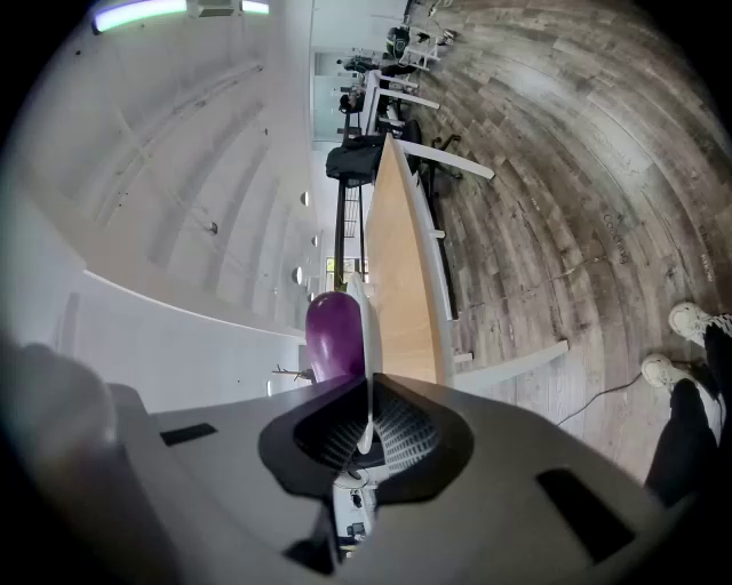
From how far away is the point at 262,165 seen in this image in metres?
4.213

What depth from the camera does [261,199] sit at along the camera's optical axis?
14.923 ft

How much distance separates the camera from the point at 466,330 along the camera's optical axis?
1.183 meters

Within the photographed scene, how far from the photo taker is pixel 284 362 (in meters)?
4.888

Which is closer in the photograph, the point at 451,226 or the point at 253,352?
the point at 451,226

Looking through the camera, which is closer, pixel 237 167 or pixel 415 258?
pixel 415 258

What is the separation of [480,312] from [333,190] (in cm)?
711.8

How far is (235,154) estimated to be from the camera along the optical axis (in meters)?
2.826

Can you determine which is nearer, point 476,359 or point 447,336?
point 447,336

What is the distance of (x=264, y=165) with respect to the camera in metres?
4.350

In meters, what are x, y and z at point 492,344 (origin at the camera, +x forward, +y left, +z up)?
(0.922, -0.766, -0.345)

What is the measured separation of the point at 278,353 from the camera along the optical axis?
16.572 ft

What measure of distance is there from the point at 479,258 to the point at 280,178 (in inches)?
276.70

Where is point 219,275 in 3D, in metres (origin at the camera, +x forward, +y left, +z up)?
(2.961, 3.171, 0.283)

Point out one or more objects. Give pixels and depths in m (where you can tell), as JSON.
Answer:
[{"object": "eggplant", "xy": [334, 336]}, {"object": "table", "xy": [400, 287], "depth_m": 0.578}, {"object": "plate", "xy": [364, 326]}]

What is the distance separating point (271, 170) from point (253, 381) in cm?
681.9

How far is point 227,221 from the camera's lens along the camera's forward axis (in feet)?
10.152

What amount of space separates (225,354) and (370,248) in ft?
13.169
